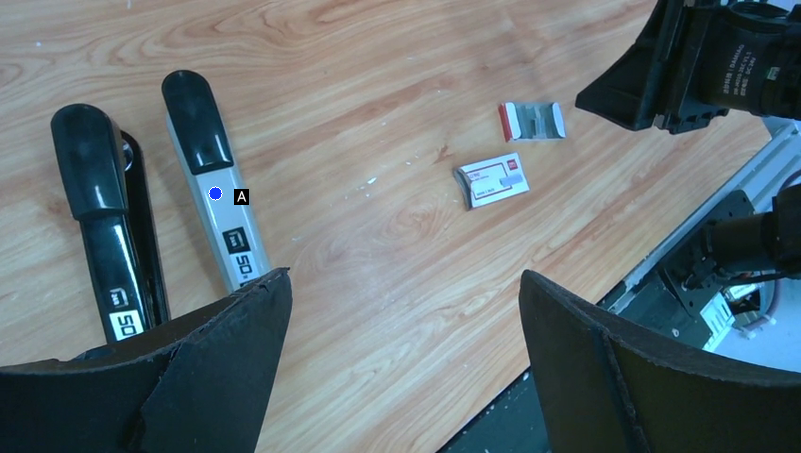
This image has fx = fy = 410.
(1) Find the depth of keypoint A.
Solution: 25.0cm
